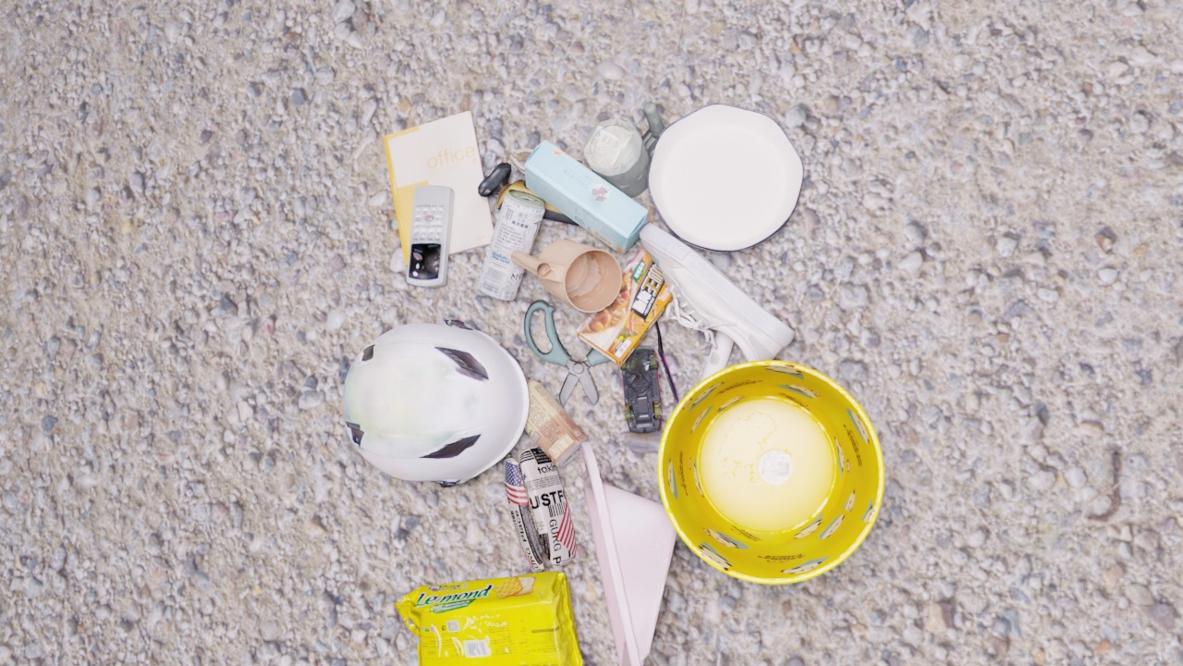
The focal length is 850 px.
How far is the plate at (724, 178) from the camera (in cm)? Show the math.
Edge pixels: (647, 177), (802, 177)
True size parallel to the image plane ≈ 21.0 cm
Size in pixels = 802 - 647 = 155 px
Distance = focal length × true size / size in pixels = 850 × 21.0 / 155 = 115.2 cm
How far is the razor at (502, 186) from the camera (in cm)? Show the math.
Edge pixels: (504, 162), (573, 225)
True size parallel to the image plane ≈ 13.3 cm
Size in pixels = √((573 - 504)² + (225 - 162)²) = 93 px
Distance = focal length × true size / size in pixels = 850 × 13.3 / 93 = 121.6 cm
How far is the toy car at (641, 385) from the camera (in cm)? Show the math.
Edge pixels: (639, 347), (644, 433)
True size parallel to the image plane ≈ 11.5 cm
Size in pixels = √((644 - 639)² + (433 - 347)²) = 86 px
Distance = focal length × true size / size in pixels = 850 × 11.5 / 86 = 113.7 cm
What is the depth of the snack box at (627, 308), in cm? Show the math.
Edge pixels: (659, 267), (595, 349)
True size parallel to the image plane ≈ 14.1 cm
Size in pixels = √((659 - 595)² + (349 - 267)²) = 104 px
Distance = focal length × true size / size in pixels = 850 × 14.1 / 104 = 115.2 cm
